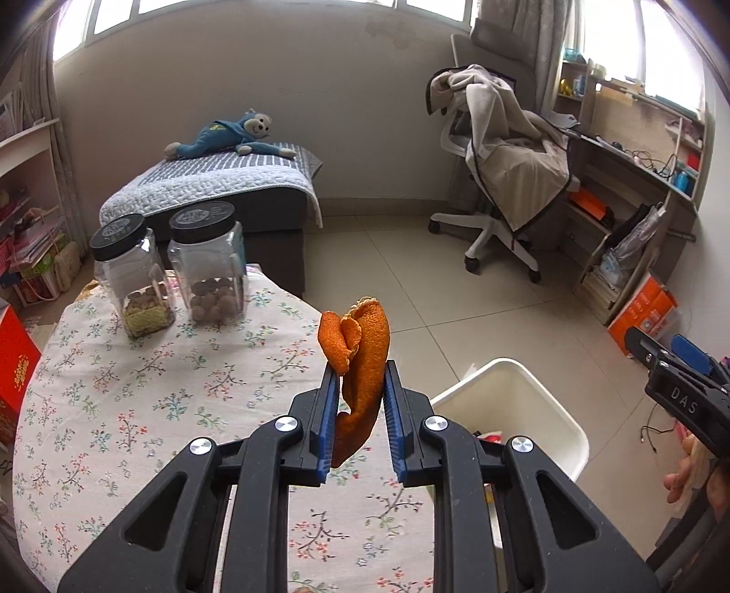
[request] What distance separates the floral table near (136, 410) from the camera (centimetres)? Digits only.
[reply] 25.1
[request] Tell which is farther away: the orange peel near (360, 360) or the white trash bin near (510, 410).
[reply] white trash bin
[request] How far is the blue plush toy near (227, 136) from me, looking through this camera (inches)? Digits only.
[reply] 27.7
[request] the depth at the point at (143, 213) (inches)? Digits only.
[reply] 19.0
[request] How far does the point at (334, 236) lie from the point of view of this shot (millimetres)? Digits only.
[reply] 1142
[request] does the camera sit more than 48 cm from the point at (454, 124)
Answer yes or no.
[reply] yes
